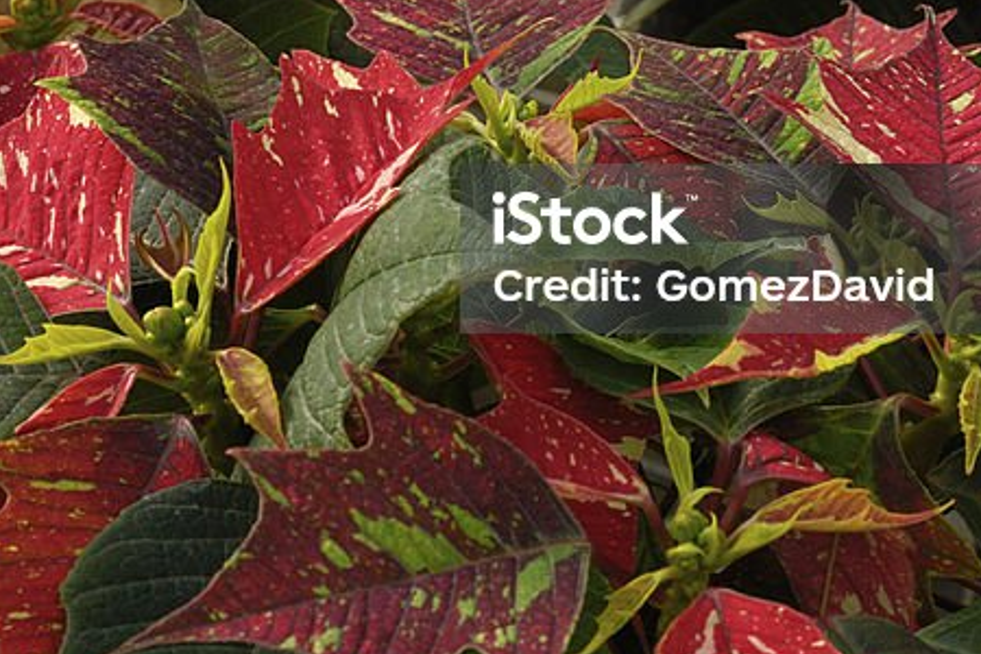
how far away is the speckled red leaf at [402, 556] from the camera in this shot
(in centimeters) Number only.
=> 106.6
